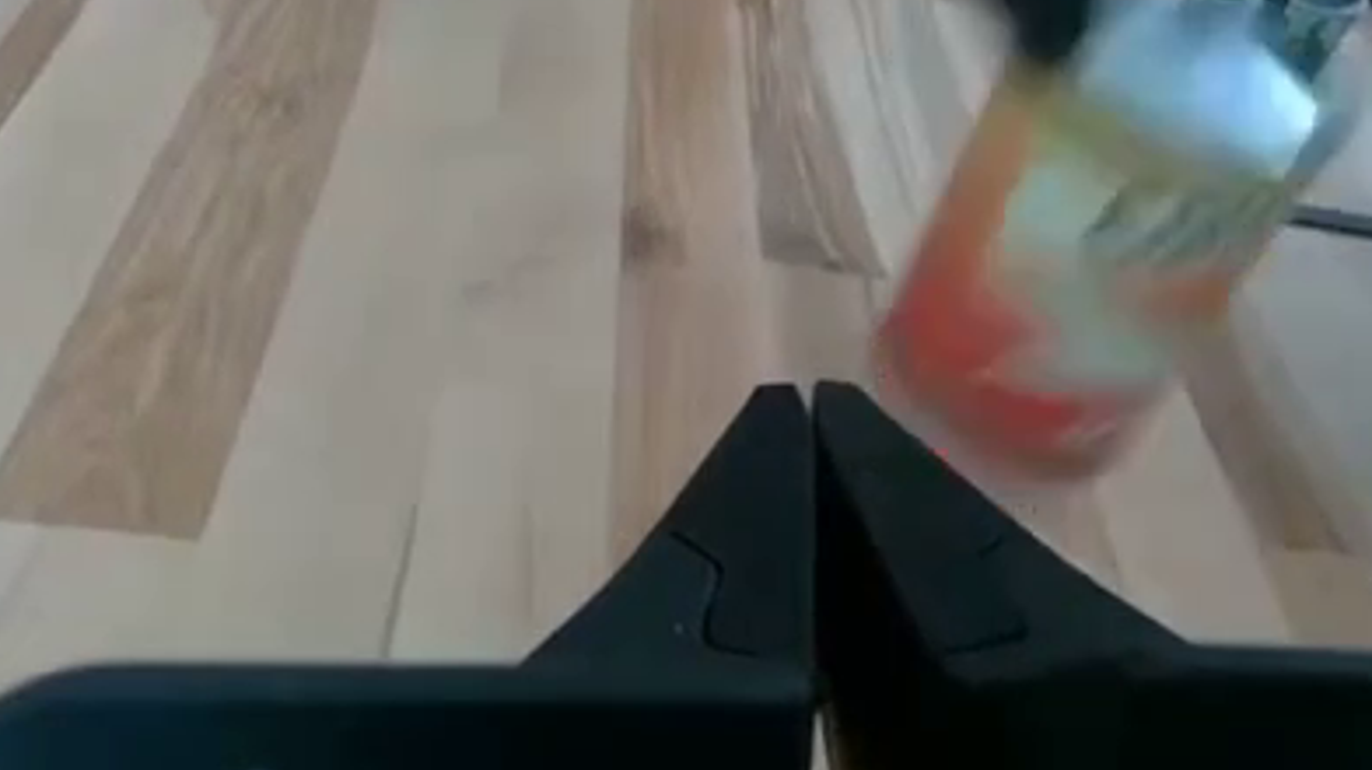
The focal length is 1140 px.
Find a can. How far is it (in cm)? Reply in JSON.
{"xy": [1146, 152], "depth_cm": 21.1}
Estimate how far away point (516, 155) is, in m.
0.35
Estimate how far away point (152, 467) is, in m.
0.25
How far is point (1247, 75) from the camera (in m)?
0.22
